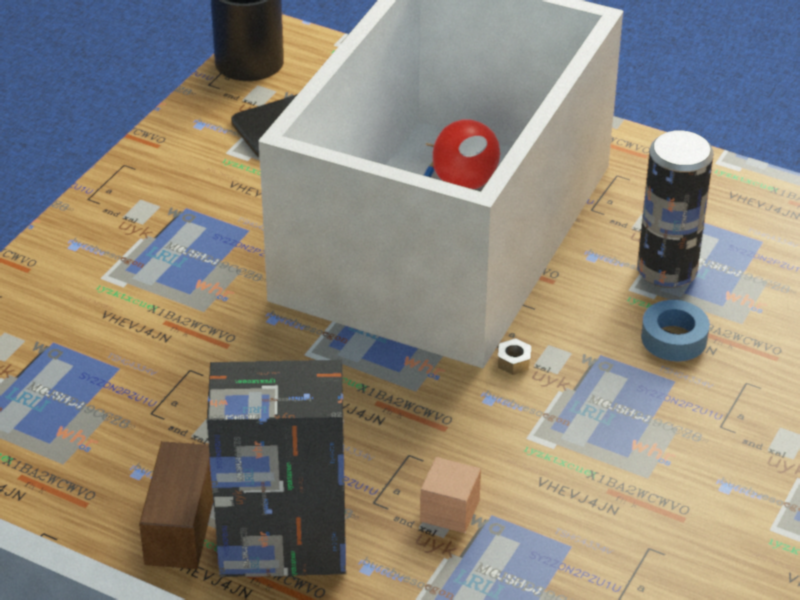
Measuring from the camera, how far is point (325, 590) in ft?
4.775

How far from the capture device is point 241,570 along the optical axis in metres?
1.459

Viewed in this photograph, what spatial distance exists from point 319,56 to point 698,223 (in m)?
0.484

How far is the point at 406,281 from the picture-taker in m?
1.610

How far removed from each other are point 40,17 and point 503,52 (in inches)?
73.49

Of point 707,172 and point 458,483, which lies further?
point 707,172

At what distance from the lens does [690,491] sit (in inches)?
60.28

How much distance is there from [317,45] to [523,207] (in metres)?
0.456

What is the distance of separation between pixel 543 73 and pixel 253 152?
282mm

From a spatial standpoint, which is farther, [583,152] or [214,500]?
[583,152]

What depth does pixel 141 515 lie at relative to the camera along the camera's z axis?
1.448 metres

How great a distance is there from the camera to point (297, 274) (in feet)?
5.445

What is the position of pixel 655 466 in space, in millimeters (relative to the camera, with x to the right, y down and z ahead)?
(200, 130, 1551)

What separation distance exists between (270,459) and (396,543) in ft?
0.510

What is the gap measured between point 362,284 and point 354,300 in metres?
0.022

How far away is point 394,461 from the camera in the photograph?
1554 mm

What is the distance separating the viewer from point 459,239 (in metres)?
1.557

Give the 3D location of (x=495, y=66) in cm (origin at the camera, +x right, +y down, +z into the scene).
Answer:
(8.7, -21.2, 180.6)

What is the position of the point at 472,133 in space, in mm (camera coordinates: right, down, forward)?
(65, -148, 1768)

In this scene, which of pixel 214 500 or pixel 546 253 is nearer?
pixel 214 500

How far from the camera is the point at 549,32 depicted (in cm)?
175.8
